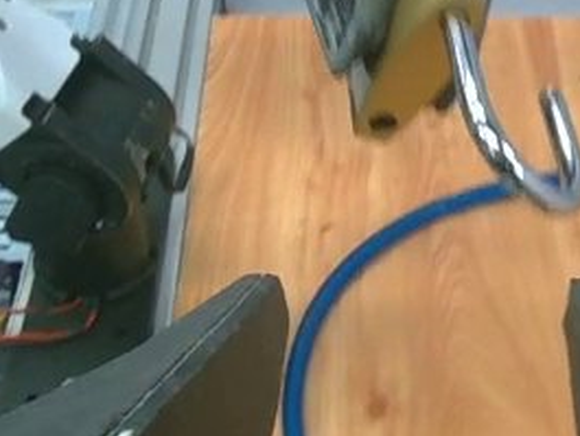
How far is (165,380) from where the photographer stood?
0.338 ft

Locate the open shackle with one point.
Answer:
[506, 141]

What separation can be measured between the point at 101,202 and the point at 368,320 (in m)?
0.170

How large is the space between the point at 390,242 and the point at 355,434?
13.1 centimetres

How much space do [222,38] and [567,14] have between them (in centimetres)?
30.1

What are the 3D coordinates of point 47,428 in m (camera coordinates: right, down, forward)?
(-0.022, 0.020, 0.094)

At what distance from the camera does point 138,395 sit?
0.328 feet

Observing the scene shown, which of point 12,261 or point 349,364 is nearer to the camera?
point 349,364

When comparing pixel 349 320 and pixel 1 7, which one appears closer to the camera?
pixel 1 7

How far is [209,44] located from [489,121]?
0.592 meters

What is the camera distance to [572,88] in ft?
2.216

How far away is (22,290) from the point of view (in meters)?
0.583

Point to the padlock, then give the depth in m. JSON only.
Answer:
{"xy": [419, 31], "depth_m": 0.159}

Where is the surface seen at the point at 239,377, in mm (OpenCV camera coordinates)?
(-5, 19, 116)

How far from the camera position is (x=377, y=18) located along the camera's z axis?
0.537 ft

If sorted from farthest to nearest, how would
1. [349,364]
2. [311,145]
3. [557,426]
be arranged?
[311,145] > [349,364] > [557,426]

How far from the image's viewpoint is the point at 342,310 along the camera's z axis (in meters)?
0.562

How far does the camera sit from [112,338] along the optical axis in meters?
0.553

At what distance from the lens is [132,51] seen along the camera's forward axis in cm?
72.0
